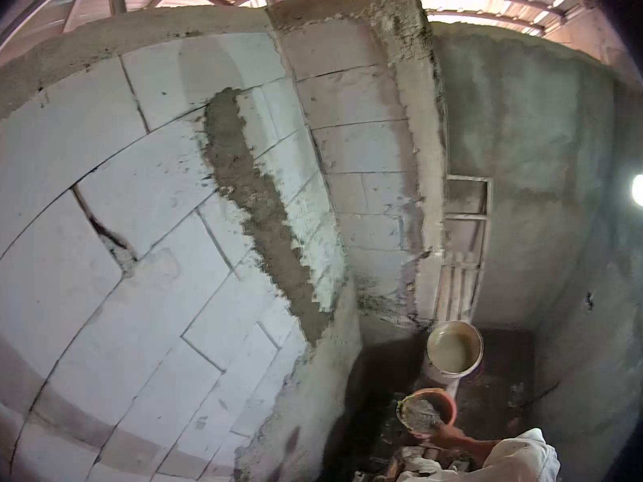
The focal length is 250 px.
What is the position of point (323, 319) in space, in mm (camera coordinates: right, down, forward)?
(11, 385, 1171)

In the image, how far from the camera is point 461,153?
1.676m

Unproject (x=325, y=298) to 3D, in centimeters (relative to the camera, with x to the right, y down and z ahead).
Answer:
(1.9, 27.4, 116.9)

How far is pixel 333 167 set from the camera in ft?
3.262

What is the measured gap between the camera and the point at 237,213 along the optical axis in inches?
24.54

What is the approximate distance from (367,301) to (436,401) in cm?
76.3

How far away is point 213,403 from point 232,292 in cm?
35.8

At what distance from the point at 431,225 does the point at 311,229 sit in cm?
50.4

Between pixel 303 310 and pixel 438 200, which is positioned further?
pixel 303 310

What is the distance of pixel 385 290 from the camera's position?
1376mm

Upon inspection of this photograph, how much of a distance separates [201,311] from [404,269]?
3.225 feet

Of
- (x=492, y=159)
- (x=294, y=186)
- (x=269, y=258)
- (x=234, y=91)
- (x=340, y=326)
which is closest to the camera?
(x=234, y=91)

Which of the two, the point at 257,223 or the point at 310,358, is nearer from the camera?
the point at 257,223

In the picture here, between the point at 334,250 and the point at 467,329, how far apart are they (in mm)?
816

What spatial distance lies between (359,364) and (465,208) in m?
2.106

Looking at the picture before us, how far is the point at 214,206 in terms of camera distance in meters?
0.547

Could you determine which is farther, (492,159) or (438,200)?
(492,159)

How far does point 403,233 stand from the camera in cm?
107.0

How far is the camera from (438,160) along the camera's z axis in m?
0.769

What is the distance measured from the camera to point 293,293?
0.912m

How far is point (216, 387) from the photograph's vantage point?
0.575 meters

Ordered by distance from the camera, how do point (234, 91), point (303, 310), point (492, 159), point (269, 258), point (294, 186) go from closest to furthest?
point (234, 91)
point (269, 258)
point (294, 186)
point (303, 310)
point (492, 159)

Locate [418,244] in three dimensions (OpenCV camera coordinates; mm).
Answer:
(441, 15, 1063)
